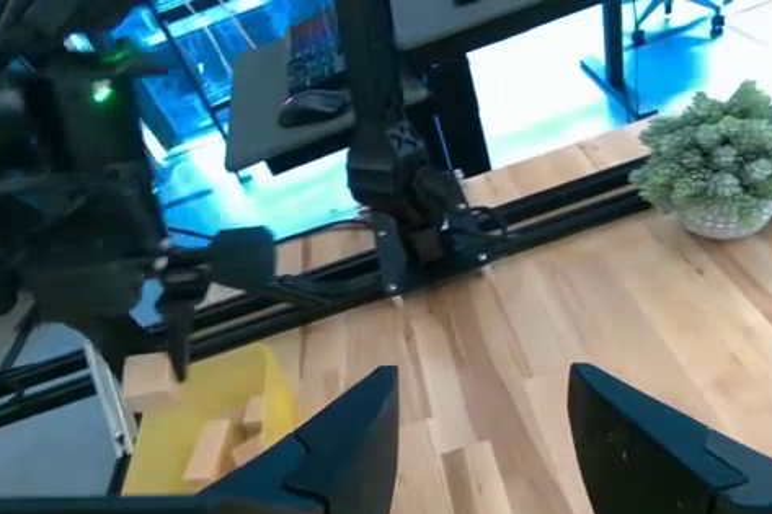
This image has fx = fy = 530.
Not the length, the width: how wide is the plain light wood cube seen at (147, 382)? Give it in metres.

0.035

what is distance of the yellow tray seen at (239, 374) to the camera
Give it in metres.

0.521

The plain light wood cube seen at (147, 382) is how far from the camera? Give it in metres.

0.359

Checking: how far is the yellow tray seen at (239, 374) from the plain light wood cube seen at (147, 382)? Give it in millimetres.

163

